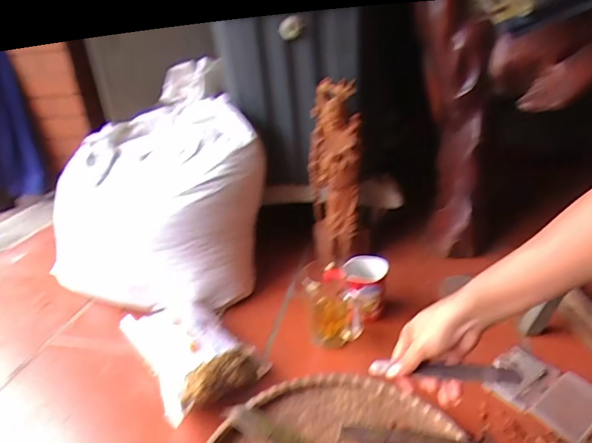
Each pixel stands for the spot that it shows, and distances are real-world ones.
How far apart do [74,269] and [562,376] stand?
37.21 inches

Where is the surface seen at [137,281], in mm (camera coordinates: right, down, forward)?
(-301, 115, 806)

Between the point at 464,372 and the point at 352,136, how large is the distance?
0.474 metres

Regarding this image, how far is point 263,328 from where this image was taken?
83.1cm

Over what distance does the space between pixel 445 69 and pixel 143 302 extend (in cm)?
72.5

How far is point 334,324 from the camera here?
68.8cm

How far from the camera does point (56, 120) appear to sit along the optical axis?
141.7 cm

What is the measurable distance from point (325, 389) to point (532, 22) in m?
0.598

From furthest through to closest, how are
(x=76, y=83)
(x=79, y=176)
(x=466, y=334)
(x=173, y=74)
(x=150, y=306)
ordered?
(x=76, y=83) → (x=173, y=74) → (x=79, y=176) → (x=150, y=306) → (x=466, y=334)

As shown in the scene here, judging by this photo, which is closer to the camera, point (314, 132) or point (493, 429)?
point (493, 429)

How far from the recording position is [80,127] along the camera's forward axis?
1.416 m

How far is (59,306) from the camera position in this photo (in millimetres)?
878

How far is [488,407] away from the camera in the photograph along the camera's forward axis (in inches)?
22.35

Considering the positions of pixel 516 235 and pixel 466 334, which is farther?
pixel 516 235

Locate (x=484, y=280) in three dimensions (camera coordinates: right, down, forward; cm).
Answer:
(19.6, 6.1, 44.2)

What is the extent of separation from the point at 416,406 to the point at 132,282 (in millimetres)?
547

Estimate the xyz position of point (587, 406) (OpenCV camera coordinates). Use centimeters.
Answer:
(38.1, 24.2, 55.5)

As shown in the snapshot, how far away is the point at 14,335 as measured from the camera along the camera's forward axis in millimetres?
849

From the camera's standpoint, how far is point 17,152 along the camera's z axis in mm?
1448

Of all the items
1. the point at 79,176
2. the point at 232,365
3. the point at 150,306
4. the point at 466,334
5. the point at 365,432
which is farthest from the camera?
the point at 79,176

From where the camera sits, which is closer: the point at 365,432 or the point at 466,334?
the point at 466,334

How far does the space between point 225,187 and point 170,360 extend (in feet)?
1.092

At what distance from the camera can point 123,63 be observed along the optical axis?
1229 mm
